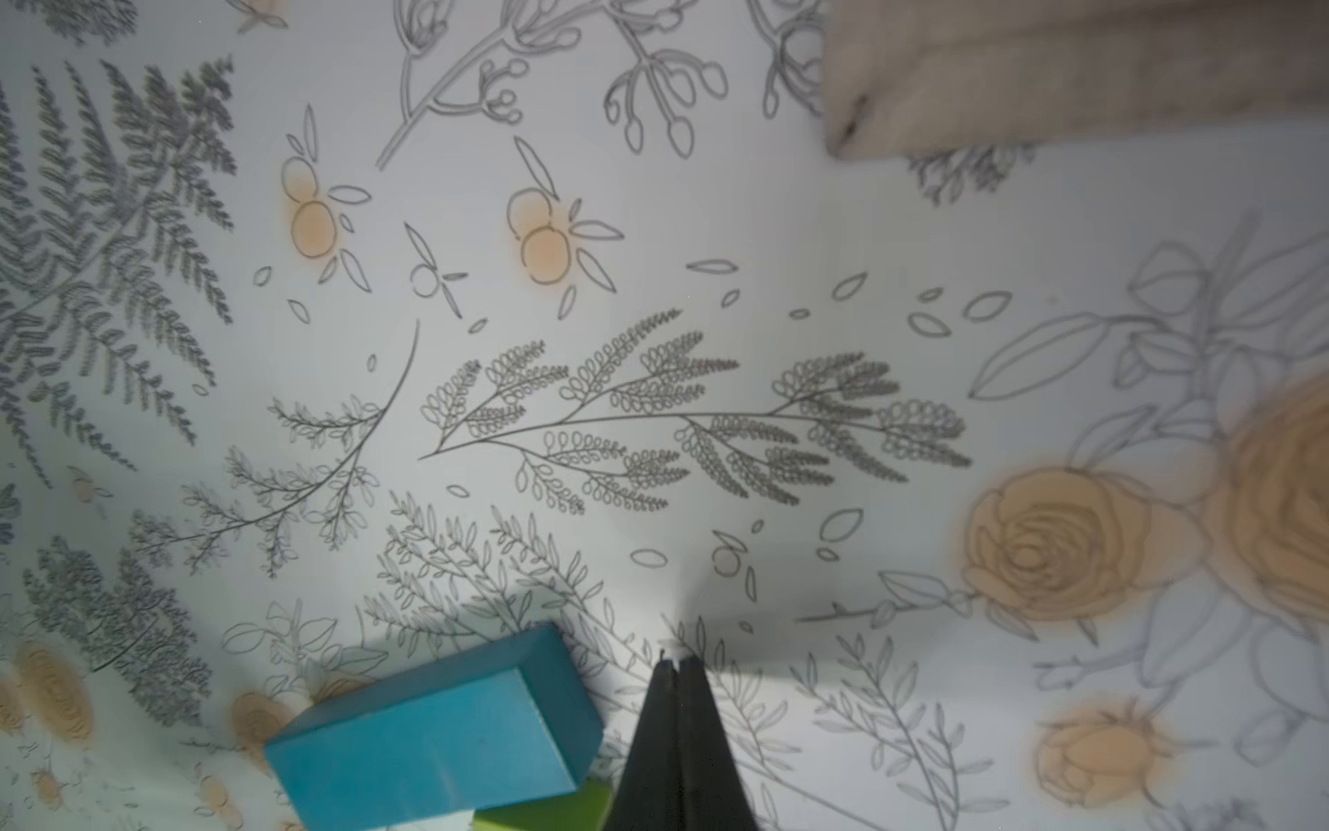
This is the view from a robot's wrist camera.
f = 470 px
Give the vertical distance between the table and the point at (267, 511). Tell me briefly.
Its height is 0.000 m.

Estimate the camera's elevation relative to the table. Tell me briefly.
The camera is at 0.087 m.

